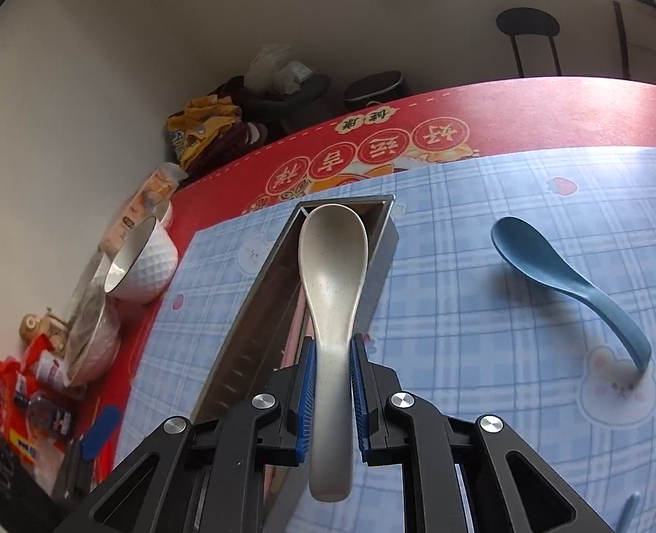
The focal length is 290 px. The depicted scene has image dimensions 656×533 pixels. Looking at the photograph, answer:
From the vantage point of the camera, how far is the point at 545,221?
17.5 centimetres

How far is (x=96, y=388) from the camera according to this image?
0.359 metres

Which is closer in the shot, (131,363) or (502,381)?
(502,381)

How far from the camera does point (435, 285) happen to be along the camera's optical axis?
0.640 feet

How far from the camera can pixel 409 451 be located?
0.063 m

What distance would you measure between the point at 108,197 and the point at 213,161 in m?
0.342

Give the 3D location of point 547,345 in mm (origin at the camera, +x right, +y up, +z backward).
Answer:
(133, -46, -131)

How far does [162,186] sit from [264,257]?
1.812 ft

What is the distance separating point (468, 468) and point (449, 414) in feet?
0.309

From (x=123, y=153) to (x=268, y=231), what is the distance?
73.1cm

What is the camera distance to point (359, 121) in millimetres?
409

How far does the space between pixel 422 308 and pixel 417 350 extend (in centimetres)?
3.1

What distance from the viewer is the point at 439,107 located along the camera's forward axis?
0.336m

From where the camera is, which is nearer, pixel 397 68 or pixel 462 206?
pixel 462 206

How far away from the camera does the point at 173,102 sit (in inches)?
32.98

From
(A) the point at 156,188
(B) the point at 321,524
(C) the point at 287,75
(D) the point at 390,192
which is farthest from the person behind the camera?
(C) the point at 287,75

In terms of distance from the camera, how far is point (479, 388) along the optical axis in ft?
0.460

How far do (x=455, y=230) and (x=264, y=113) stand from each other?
835mm

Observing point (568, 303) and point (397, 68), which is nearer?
point (568, 303)

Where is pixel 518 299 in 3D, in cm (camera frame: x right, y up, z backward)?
(12.5, -2.1, -15.8)

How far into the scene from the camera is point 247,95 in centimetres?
83.8

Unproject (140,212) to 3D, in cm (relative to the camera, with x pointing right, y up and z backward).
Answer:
(-47.5, 14.2, -60.9)

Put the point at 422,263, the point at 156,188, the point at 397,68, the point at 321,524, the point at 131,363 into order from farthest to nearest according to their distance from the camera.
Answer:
the point at 397,68 > the point at 156,188 > the point at 131,363 > the point at 422,263 > the point at 321,524
